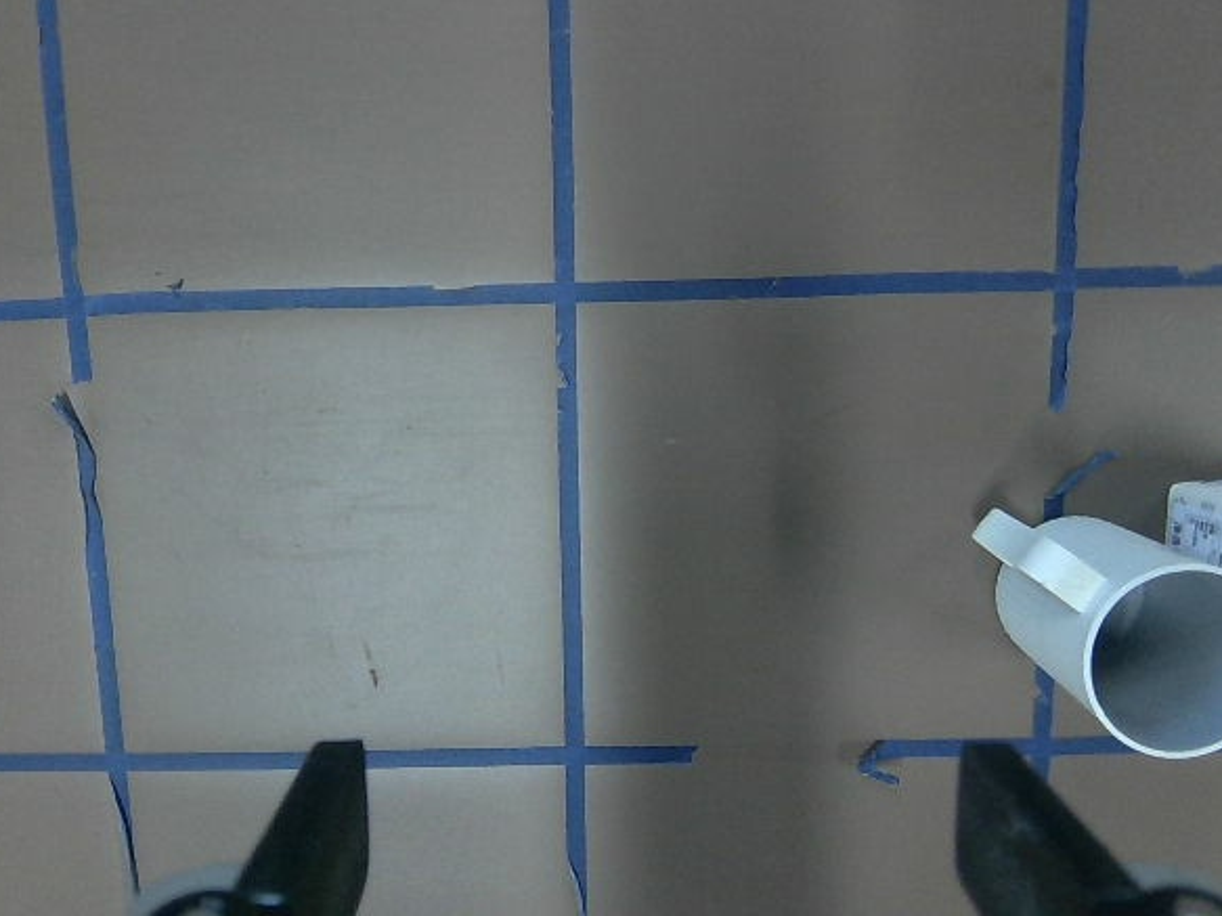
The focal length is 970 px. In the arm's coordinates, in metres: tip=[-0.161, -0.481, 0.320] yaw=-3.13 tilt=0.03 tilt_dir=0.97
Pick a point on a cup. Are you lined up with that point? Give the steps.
Cup: pixel (1135, 623)
Where the gripper would land: (617, 446)
Error right in the image ≈ 0.256 m
Error up in the image ≈ -0.088 m
Image right, in the arm's axes = (cos(yaw), sin(yaw)) = (cos(-3.13), sin(-3.13)) = (-1.000, -0.012)
Image up, in the arm's axes = (-sin(yaw), cos(yaw)) = (0.012, -1.000)
Move = error right × image right + error up × image up = 0.256 × (-1.000, -0.012) + (-0.088) × (0.012, -1.000) = (-0.257, 0.085) m
Target = tip + move = (-0.161, -0.481) + (-0.257, 0.085) = (-0.418, -0.396) m
Distance to move = √((-0.257)² + 0.085²) = 0.271 m
Lined up (within 0.02 m)? 0.271 ≥ 0.02, so no
